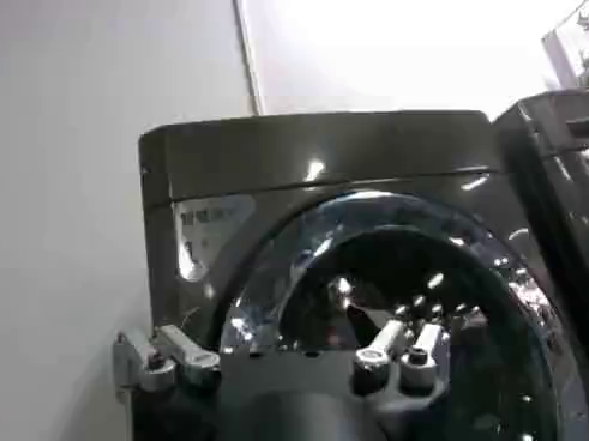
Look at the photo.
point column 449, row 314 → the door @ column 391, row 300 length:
0.090 m
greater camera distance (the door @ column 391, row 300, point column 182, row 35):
Point column 182, row 35
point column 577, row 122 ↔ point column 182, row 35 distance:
1.439 m
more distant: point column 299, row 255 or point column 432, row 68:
Point column 432, row 68
